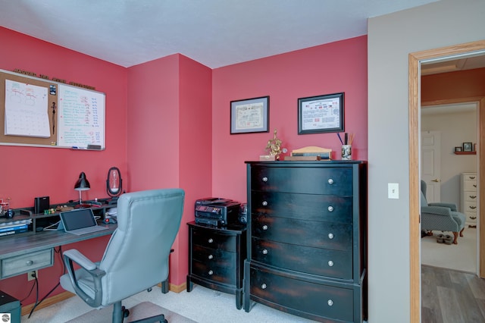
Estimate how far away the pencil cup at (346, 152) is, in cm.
226.6
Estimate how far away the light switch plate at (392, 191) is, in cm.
208.4
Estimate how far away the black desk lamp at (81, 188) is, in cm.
267.2
